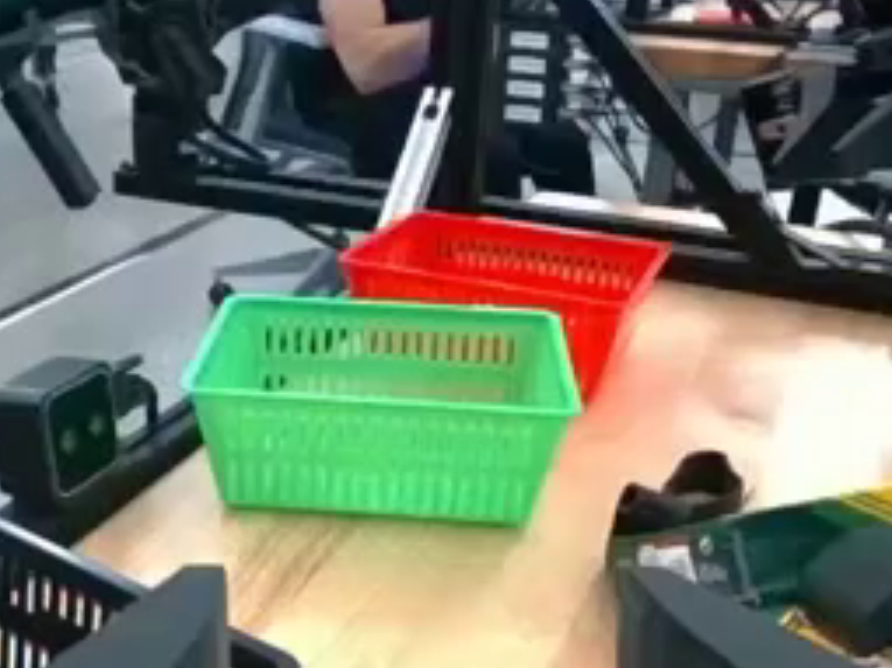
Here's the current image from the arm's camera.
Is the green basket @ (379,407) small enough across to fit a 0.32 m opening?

Yep

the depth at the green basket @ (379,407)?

16.9 in

